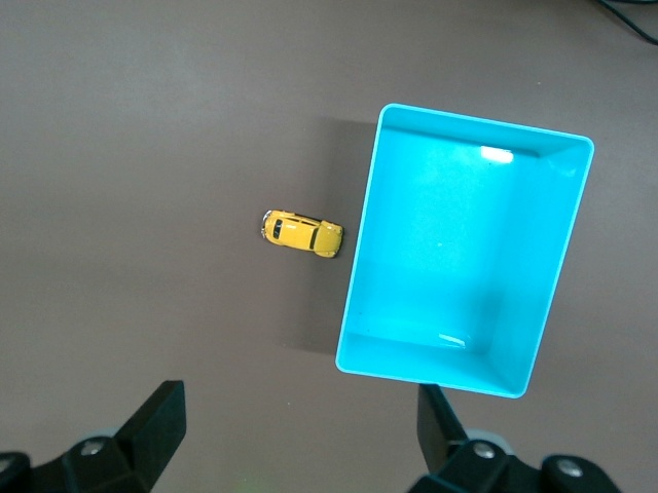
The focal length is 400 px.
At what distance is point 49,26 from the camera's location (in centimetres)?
51.5

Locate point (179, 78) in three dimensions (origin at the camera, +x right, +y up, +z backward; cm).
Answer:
(-20.2, 22.5, -52.4)

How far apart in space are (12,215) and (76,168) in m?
0.118

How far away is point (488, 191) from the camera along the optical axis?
546mm

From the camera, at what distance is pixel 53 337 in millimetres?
595

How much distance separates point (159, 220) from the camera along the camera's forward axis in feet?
1.837

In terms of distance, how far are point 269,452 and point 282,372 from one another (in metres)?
0.140

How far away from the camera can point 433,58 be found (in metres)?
0.515

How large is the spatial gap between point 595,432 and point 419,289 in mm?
364

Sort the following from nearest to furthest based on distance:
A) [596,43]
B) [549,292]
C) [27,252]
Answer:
[549,292], [596,43], [27,252]

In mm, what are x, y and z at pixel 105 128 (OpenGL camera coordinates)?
(-308, 163, -538)

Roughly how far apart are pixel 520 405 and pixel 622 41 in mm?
522

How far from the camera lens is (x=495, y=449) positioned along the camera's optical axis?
103mm

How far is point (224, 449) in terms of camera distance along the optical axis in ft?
2.054

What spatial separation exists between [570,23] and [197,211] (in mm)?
549

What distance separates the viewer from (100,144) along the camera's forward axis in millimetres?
542

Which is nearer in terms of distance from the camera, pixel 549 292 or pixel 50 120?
pixel 549 292

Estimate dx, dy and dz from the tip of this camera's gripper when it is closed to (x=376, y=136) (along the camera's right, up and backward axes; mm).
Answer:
(62, 185, -282)

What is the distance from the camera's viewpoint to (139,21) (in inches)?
20.15

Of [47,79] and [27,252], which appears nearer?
[47,79]

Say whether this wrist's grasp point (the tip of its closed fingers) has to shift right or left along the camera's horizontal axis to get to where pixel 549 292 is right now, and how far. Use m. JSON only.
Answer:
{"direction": "right", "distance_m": 0.268}

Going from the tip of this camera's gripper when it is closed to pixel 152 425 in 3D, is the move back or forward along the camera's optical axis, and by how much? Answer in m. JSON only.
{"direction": "back", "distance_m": 0.042}

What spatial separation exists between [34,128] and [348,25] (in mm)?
446

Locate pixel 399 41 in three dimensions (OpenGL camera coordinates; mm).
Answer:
(88, 268, -512)

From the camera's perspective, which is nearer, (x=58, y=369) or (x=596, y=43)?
(x=596, y=43)

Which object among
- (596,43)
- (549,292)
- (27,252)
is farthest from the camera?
(27,252)

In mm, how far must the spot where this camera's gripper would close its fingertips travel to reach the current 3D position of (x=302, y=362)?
448
